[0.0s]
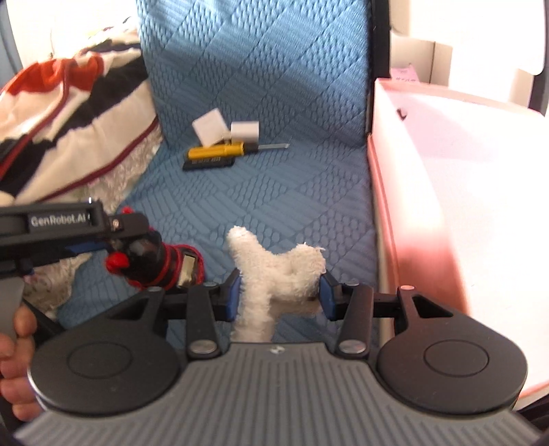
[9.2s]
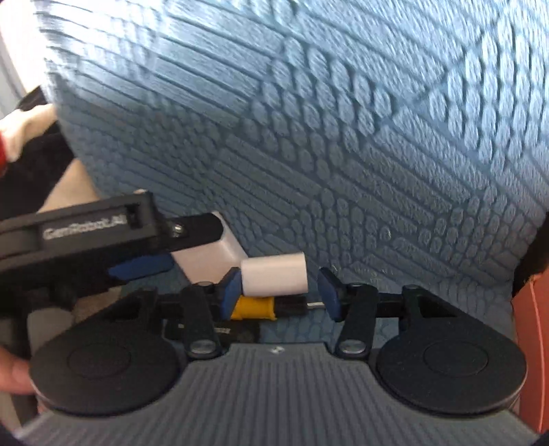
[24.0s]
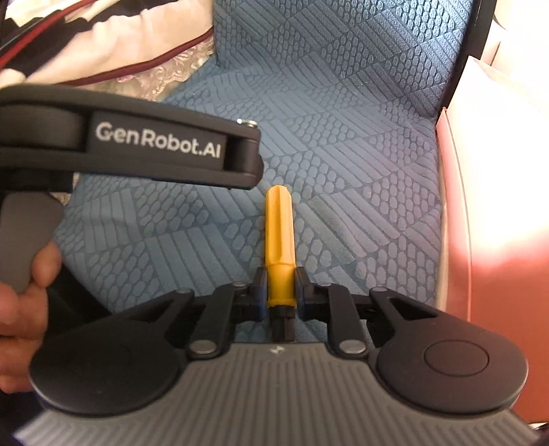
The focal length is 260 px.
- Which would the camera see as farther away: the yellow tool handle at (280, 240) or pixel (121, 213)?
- Pixel (121, 213).
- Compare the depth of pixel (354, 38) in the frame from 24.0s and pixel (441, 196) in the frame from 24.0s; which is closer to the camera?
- Pixel (441, 196) in the frame from 24.0s.
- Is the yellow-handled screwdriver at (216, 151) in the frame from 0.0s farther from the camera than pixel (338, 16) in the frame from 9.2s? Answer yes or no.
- Yes.
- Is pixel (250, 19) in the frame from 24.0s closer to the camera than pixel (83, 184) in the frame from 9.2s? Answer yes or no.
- No.
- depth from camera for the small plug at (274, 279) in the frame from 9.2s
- About 156 millimetres.
